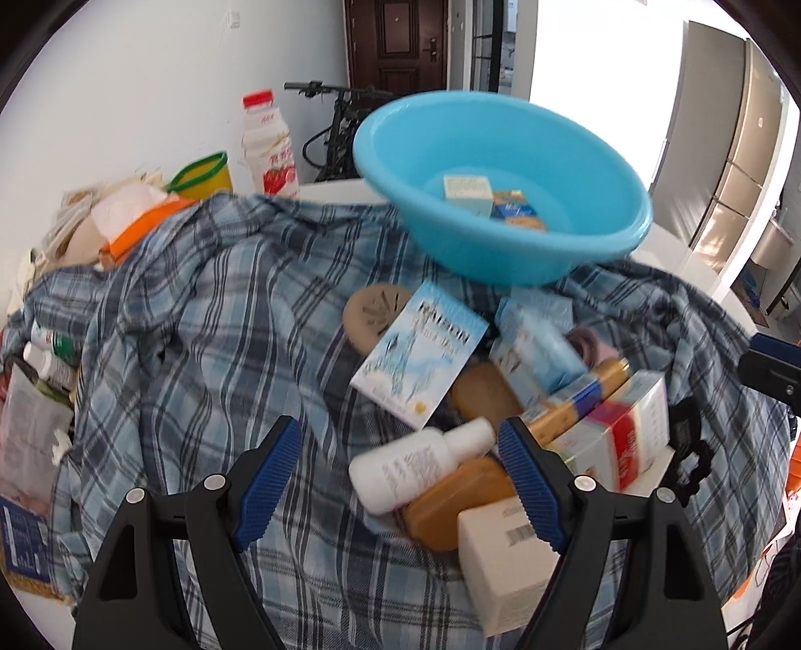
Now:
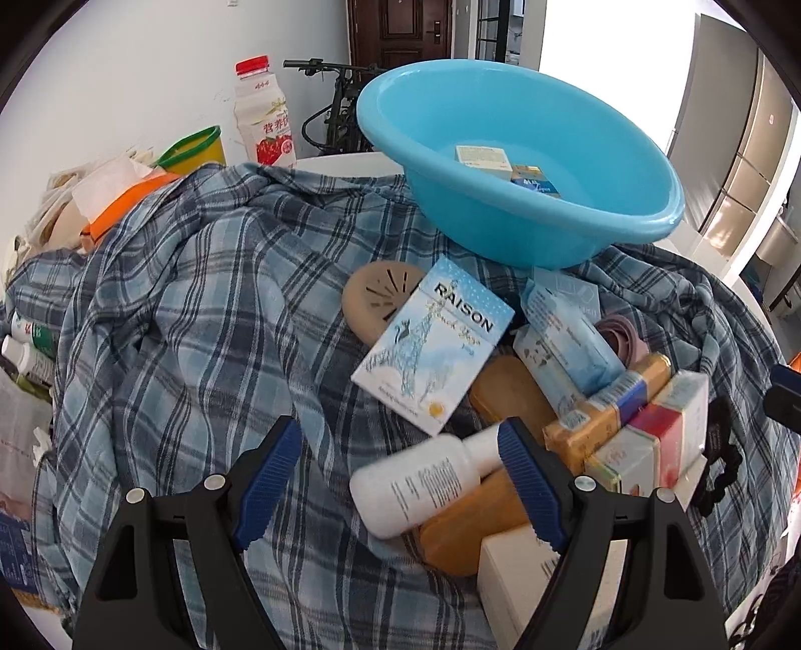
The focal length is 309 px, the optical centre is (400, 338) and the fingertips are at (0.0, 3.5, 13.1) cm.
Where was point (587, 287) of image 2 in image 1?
[560, 302]
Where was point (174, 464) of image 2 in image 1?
[196, 457]
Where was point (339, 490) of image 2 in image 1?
[340, 474]
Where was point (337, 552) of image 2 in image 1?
[338, 530]
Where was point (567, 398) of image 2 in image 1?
[535, 397]
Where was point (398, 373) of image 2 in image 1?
[389, 378]
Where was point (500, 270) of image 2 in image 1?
[483, 289]
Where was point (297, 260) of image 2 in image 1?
[304, 283]
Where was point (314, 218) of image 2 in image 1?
[317, 246]
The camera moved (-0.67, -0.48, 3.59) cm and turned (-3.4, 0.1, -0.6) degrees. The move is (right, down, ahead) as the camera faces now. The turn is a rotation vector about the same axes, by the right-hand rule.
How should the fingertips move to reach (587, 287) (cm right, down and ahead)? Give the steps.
In image 1: (560, 302)
Lens distortion: too large to triangulate
Estimated depth ≈ 22.4 cm
Right of the camera ≈ 15.9 cm
Down from the camera ≈ -4.3 cm
Offset = (right, down, depth) - fingertips = (15.9, -4.3, 22.4) - (0.0, 3.5, 13.1) = (15.9, -7.8, 9.3) cm
Between the fingers? no
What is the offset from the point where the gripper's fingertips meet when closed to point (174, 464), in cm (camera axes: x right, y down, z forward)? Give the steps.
In image 1: (196, 457)
Lens distortion: too large to triangulate
Estimated depth ≈ 14.4 cm
Right of the camera ≈ -14.3 cm
Down from the camera ≈ 8.0 cm
Offset = (right, down, depth) - fingertips = (-14.3, 8.0, 14.4) - (0.0, 3.5, 13.1) = (-14.3, 4.5, 1.3) cm
Between the fingers? no
